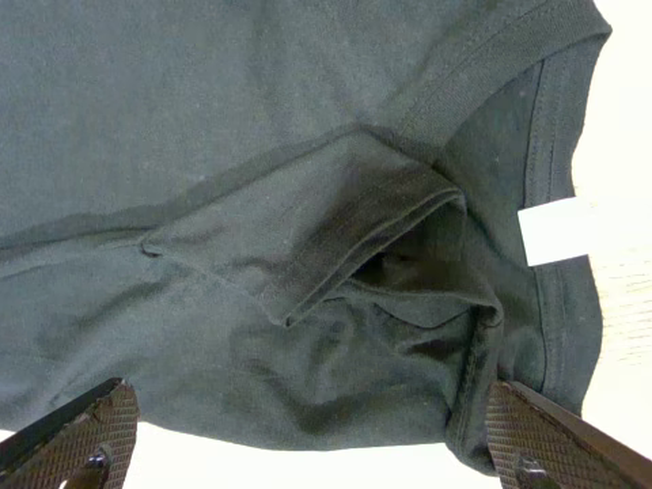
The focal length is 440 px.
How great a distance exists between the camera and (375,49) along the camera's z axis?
208mm

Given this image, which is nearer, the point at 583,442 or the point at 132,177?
the point at 583,442

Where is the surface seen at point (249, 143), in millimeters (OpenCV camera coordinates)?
(-40, -53, 227)

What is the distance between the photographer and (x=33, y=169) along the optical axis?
0.248 meters

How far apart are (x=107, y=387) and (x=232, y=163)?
0.164 meters

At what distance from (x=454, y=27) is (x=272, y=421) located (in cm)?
23.1

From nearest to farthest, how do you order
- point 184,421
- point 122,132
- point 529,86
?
1. point 529,86
2. point 122,132
3. point 184,421

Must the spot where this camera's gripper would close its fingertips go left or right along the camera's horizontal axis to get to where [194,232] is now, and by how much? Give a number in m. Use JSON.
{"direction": "left", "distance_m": 0.070}

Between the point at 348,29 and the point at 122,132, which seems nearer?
the point at 348,29

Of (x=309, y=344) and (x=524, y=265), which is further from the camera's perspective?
(x=309, y=344)

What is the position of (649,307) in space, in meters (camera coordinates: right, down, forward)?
(0.158, 0.031, 0.218)

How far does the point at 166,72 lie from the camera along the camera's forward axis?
225 mm

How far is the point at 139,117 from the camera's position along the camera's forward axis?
23.2cm

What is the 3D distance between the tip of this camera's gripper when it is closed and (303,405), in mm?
171

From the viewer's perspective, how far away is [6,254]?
0.867 ft

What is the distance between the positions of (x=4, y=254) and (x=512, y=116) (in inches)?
11.79

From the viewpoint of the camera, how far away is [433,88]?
209 mm

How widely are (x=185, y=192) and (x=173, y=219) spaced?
0.018m

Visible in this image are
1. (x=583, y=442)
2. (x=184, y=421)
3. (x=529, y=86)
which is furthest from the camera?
(x=184, y=421)

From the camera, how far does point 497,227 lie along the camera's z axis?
0.721ft

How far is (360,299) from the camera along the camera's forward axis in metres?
0.226

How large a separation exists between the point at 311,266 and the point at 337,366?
2.36 inches

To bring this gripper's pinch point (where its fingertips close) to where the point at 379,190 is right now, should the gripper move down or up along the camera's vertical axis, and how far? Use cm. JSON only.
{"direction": "up", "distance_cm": 6.1}

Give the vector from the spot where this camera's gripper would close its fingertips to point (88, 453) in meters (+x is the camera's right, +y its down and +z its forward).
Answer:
(-0.038, 0.002, -0.020)

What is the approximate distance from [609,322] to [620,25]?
0.138m

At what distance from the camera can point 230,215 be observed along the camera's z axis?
9.36 inches

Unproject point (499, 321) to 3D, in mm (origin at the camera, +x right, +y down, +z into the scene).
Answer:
(82, 36, 212)
